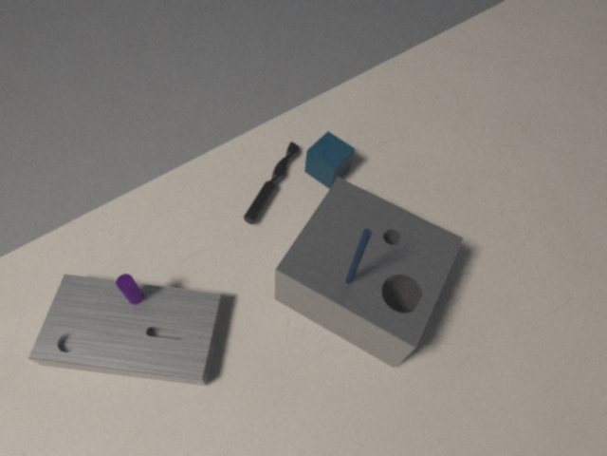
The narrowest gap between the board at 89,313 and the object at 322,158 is 5.4 inches.
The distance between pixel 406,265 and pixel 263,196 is 5.3 inches.
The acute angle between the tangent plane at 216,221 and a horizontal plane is 0°.
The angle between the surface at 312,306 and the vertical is 0°.
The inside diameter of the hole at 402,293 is 1.1 inches.
